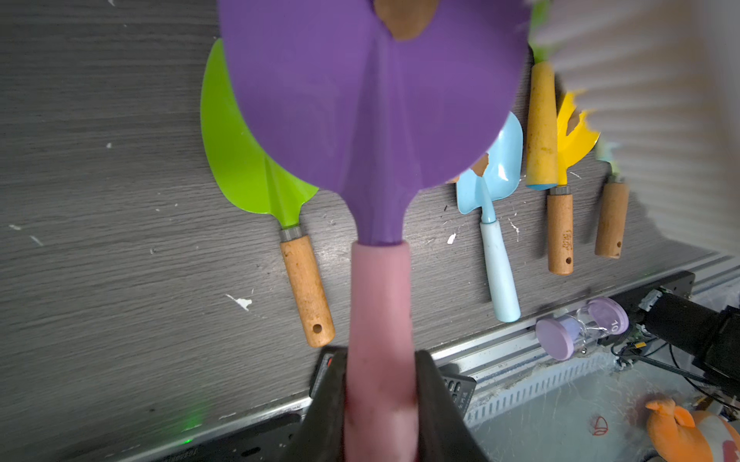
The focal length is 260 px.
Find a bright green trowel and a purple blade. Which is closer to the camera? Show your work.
Bright green trowel: at (258, 186), depth: about 17.6 cm
Purple blade: at (376, 114), depth: about 6.7 cm
Compare the depths: 6.7 < 17.6
Closer: purple blade
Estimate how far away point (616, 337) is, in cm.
37.3
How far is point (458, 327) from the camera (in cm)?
28.3
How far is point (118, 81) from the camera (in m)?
0.15
